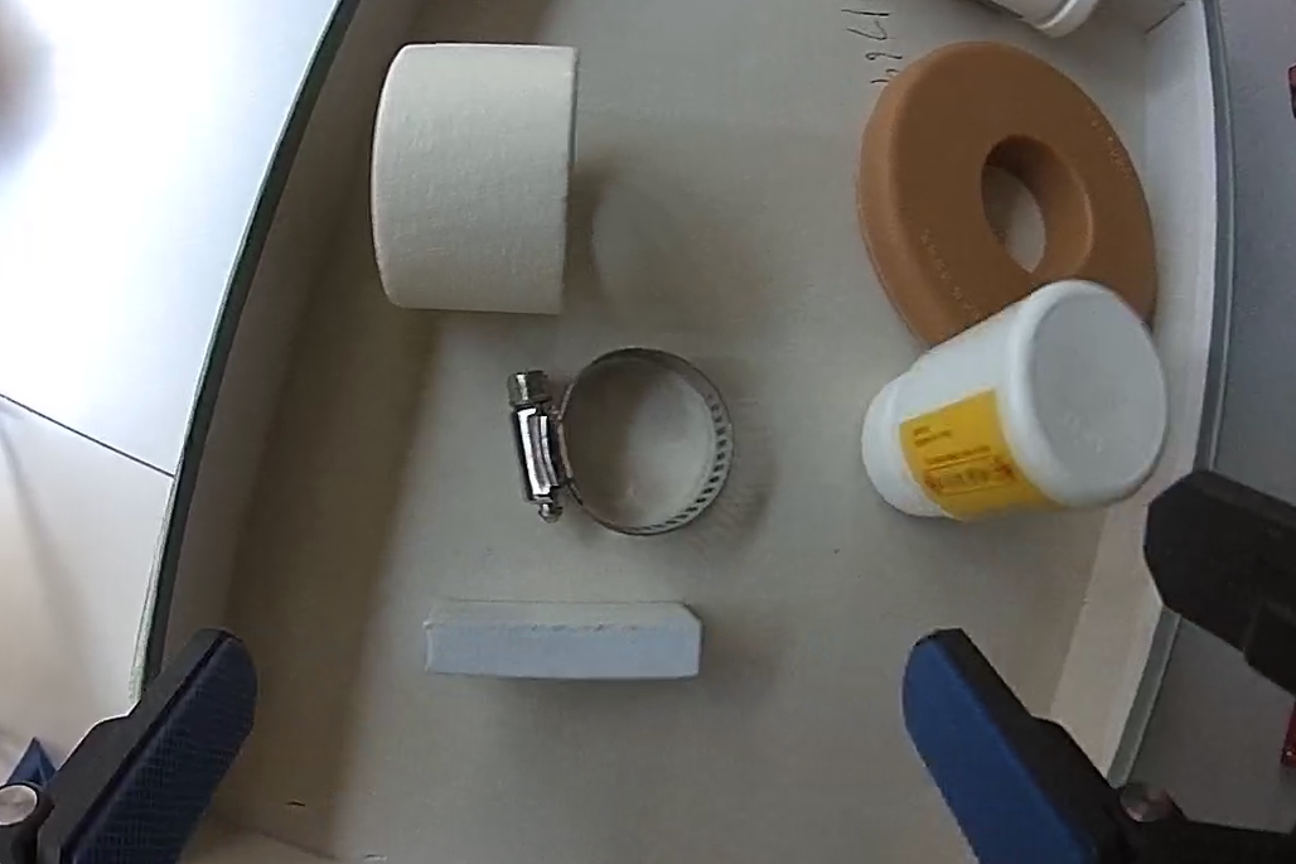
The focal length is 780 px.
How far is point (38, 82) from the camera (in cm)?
65.0
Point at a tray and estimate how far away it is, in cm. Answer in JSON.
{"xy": [734, 845], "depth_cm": 15.2}
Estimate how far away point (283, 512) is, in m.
0.147
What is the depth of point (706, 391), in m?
0.149
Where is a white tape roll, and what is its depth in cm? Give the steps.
Position in the image: (474, 134)
Edge pixels: (372, 172), (568, 181)
Span in the image = sqrt((568 - 372)^2 + (181 - 172)^2) = 196 px
Real span: about 2.9 cm
Distance = focal length * real span / span in the image = 780 * 2.9 / 196 = 11.5 cm
